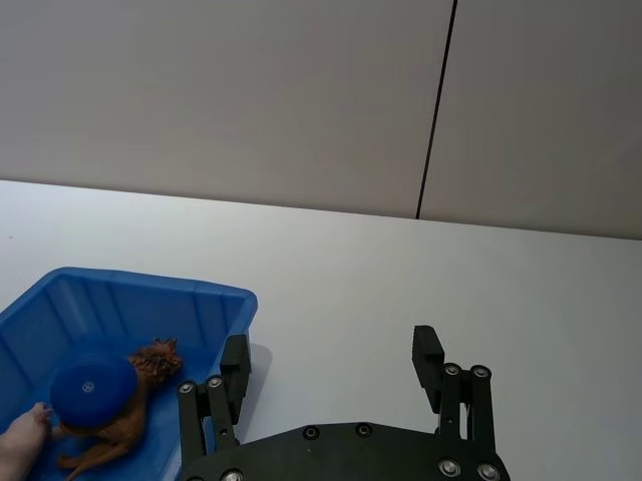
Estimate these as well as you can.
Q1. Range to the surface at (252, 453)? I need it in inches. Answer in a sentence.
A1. The surface at (252, 453) lies at roughly 4.3 inches from the camera.

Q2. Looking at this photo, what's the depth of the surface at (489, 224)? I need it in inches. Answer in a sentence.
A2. The surface at (489, 224) sits 21.3 inches from the camera.

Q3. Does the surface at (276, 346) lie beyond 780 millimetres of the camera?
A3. No.

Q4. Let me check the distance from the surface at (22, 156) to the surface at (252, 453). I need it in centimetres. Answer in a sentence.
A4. From the surface at (22, 156) to the surface at (252, 453) it is 65.4 centimetres.

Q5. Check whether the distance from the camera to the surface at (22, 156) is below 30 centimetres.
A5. No.

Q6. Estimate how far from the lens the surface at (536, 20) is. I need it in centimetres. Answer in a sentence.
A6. The surface at (536, 20) lies at roughly 39.7 centimetres from the camera.

